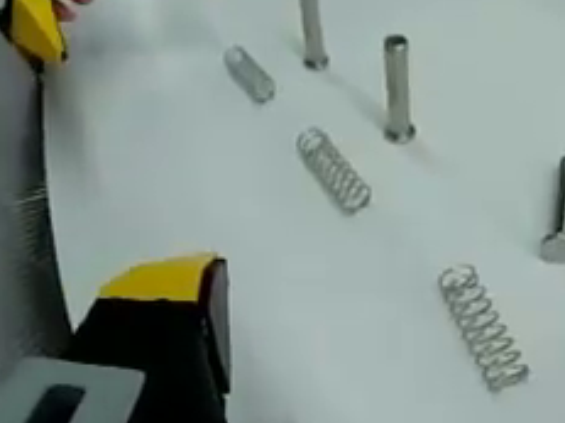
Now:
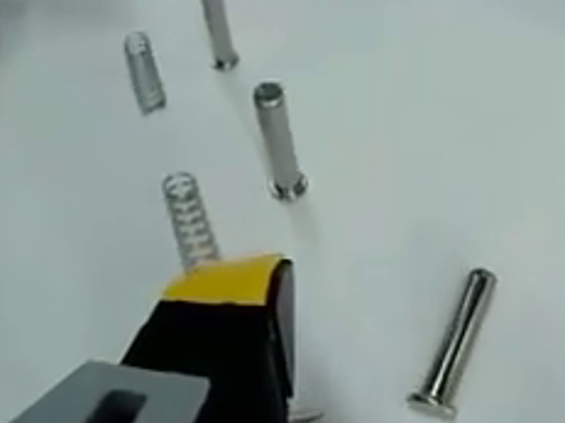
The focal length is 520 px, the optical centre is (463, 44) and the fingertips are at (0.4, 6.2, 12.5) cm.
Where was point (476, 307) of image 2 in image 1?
out of view
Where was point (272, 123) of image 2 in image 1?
[396, 69]
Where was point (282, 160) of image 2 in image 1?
[401, 106]
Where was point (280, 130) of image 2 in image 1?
[401, 77]
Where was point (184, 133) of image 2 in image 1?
[297, 112]
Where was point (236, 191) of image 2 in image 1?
[357, 142]
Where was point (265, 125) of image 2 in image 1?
[390, 72]
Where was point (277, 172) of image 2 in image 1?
[394, 120]
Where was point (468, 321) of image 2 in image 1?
out of view
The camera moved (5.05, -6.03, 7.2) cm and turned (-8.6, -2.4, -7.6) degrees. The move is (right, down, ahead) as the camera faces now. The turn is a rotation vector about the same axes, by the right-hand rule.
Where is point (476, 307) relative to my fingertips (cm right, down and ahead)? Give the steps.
Match in image 1: out of view, so can't triangulate
Estimated depth ≈ 17.4 cm
Right of the camera ≈ 0.5 cm
Down from the camera ≈ 9.7 cm
From the fingertips = (right, down, depth) − fingertips = (0.5, 9.7, 17.4) − (0.4, 6.2, 12.5) = (0.1, 3.5, 4.9) cm
Would closing now pinch that exact spot? no
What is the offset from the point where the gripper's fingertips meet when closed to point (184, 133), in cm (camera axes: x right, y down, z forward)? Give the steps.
Match in image 1: (297, 112)
Lens distortion: too large to triangulate
Estimated depth ≈ 22.4 cm
Right of the camera ≈ -13.5 cm
Down from the camera ≈ 4.3 cm
From the fingertips = (right, down, depth) − fingertips = (-13.5, 4.3, 22.4) − (0.4, 6.2, 12.5) = (-13.9, -1.9, 9.9) cm
Would closing now pinch that exact spot? no
